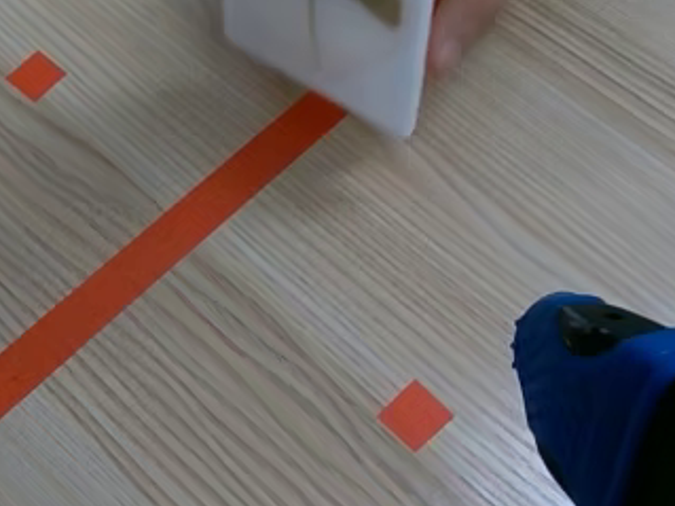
How far from point [411, 159] is point [212, 276]? Answer in cm. No need to be exact. Answer in JSON. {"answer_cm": 9}
I'm trying to figure out if point [566, 77] or point [320, 500] is closer to the camera. Which? Answer in JSON. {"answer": "point [320, 500]"}
Which is nearer to the camera, would you say: point [582, 28] or point [261, 452]? Answer in JSON. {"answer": "point [261, 452]"}
What's the distance between point [26, 464] and point [320, 500]? Answer in cm. No need to be exact. Answer in JSON. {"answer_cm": 10}
Point [411, 159] is how far from the camera? Answer in cm. No need to be exact. Answer in JSON. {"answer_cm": 34}
distance from point [582, 28] to point [261, 452]? Answer in cm. No need to be exact. Answer in JSON. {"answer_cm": 23}
Let me know the depth of point [26, 464]. Answer in cm. No need to be exact. Answer in JSON. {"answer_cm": 28}
